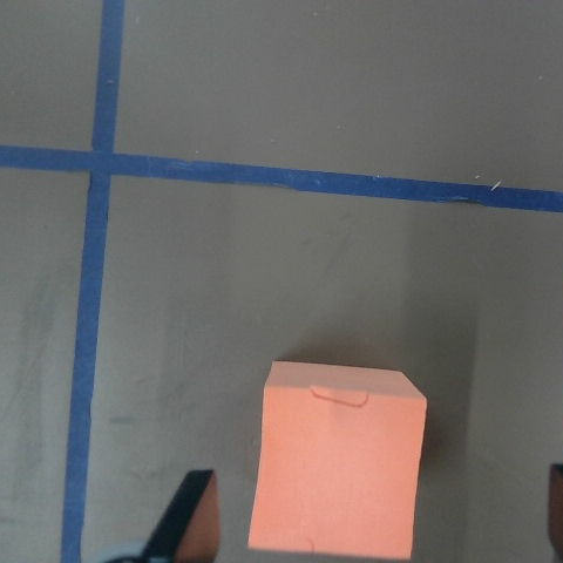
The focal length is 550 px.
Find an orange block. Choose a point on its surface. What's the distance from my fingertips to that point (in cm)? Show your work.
Where the fingertips would meet: at (379, 479), depth ≈ 16.0 cm
Orange block: at (343, 428), depth ≈ 20.1 cm
Ahead = object depth − fingertip depth = 20.1 − 16.0 = 4.1 cm
Right of the fingertips ≈ -1.0 cm
Down from the fingertips ≈ -0.4 cm
Distance = √(ahead² + right² + down²) = √(4.1² + (-1.0)² + (-0.4)²) = 4.2 cm
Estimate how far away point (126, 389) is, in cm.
25.4
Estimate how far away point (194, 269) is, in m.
0.25
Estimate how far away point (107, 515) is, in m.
0.26
